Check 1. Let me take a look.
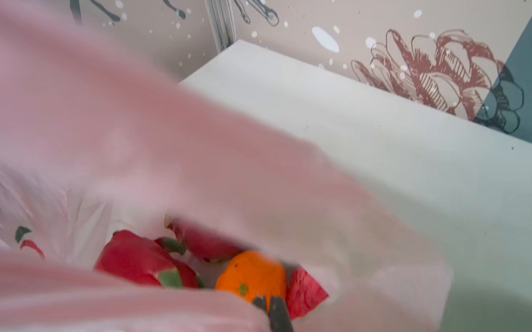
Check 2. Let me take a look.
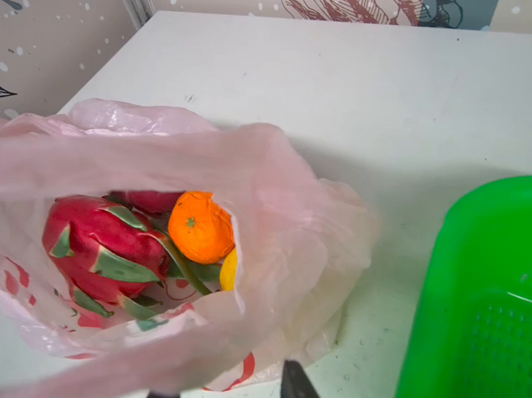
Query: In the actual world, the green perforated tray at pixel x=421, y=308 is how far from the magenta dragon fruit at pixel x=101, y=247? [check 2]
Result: 23.8 centimeters
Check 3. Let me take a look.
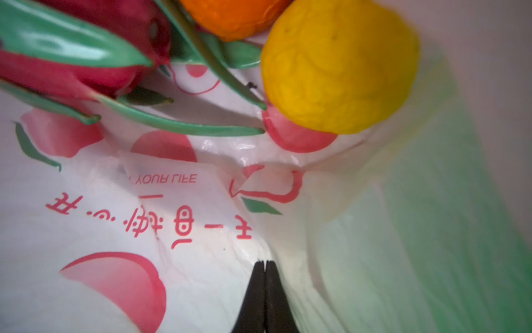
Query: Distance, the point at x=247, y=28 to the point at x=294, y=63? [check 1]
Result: 16.1 centimeters
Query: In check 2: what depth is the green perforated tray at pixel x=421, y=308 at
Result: 19.6 centimeters
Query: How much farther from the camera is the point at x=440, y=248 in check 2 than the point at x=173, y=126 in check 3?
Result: 10.0 centimeters
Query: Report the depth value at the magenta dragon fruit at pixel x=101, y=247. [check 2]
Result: 26.3 centimeters
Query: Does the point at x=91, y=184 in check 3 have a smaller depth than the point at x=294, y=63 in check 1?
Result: yes
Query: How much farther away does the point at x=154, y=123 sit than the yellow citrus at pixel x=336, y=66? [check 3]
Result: 3.8 centimeters
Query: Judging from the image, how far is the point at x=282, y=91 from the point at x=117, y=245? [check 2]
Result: 30.6 centimeters
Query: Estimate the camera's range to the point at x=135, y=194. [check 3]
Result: 13.2 centimeters
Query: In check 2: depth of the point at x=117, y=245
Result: 27.2 centimeters
